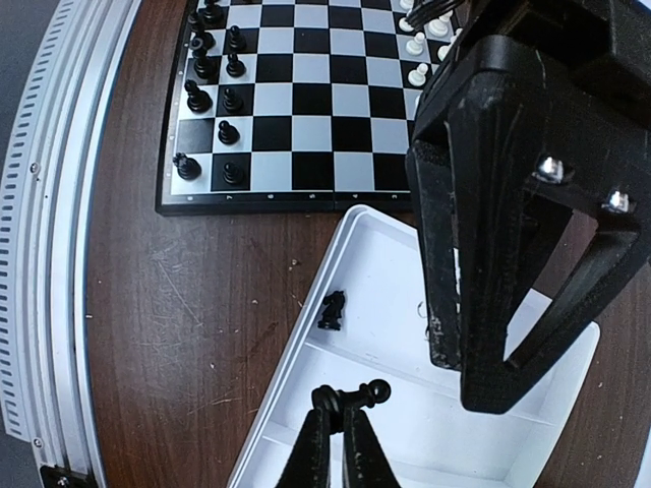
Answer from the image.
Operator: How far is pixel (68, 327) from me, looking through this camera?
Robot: 24.0 cm.
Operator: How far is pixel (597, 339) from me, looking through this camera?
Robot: 25.4 cm.
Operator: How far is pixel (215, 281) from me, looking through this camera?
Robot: 26.2 cm.
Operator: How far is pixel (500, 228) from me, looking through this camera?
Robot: 6.4 cm.
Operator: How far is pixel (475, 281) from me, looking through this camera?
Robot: 7.0 cm.
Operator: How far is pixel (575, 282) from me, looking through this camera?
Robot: 7.5 cm.
